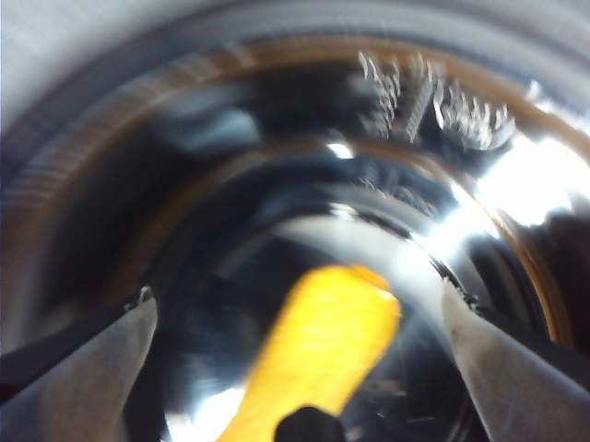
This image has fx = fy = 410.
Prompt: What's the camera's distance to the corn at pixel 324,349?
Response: approx. 147 mm

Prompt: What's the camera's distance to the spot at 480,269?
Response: approx. 177 mm

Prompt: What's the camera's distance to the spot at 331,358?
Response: approx. 147 mm

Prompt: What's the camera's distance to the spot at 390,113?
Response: approx. 153 mm

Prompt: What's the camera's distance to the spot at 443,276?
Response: approx. 194 mm

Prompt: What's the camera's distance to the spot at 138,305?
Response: approx. 103 mm

